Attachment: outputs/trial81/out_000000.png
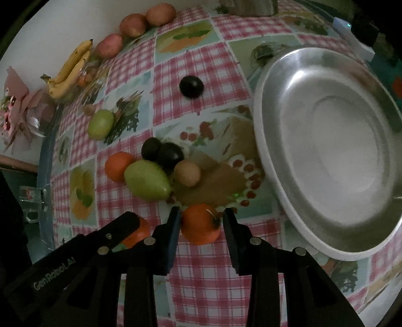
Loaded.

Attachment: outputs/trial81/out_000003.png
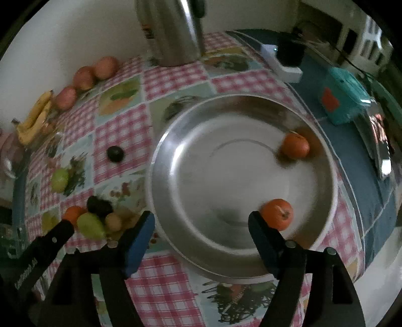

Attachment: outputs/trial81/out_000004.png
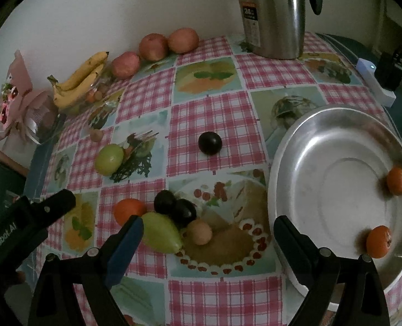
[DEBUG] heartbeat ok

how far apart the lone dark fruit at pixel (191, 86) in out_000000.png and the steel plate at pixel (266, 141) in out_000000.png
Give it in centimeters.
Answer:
10.2 centimeters
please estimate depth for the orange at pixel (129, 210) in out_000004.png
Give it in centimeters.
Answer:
16.7 centimeters
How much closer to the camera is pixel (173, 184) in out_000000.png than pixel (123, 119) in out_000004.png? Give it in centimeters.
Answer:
12.7 centimeters
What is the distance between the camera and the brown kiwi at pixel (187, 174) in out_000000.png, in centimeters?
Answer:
13.8 centimeters
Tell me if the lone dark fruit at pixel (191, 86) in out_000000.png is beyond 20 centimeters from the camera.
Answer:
nope
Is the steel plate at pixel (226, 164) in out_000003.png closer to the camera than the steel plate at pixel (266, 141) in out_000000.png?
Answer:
nope
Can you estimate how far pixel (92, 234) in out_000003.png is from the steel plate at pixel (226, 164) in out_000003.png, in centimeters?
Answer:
20.7 centimeters
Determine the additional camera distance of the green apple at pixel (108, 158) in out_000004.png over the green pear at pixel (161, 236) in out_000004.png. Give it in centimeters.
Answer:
6.8 centimeters
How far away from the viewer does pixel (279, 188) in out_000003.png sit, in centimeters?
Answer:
17.5 centimeters
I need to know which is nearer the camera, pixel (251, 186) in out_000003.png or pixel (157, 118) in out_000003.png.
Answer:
pixel (251, 186) in out_000003.png
